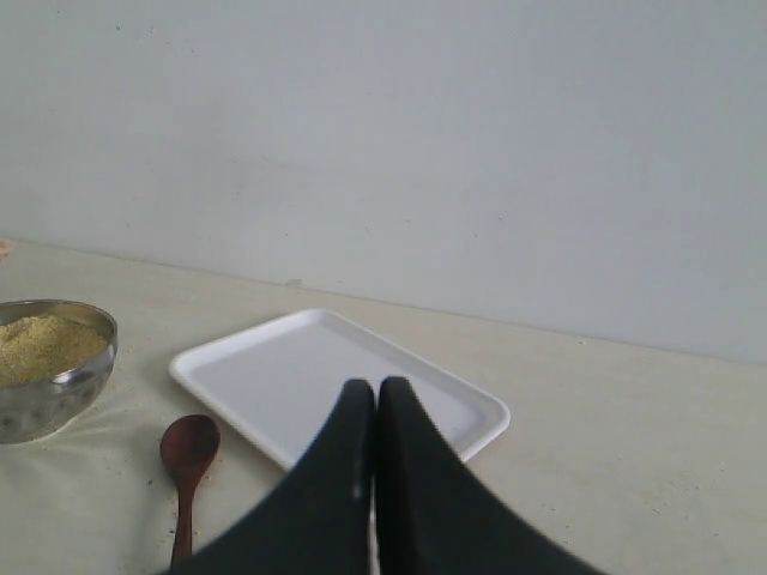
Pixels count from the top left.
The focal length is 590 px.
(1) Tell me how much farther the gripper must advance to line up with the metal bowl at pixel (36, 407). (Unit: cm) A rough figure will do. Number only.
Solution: 24
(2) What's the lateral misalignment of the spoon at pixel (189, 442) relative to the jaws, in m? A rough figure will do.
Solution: left by 0.13
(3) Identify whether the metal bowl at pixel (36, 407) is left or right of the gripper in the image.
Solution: left
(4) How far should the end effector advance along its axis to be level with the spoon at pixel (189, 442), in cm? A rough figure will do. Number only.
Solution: 26
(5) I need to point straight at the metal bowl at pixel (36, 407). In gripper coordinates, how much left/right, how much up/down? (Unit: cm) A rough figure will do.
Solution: left by 22, down by 16
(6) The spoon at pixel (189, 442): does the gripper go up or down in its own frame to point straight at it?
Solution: down
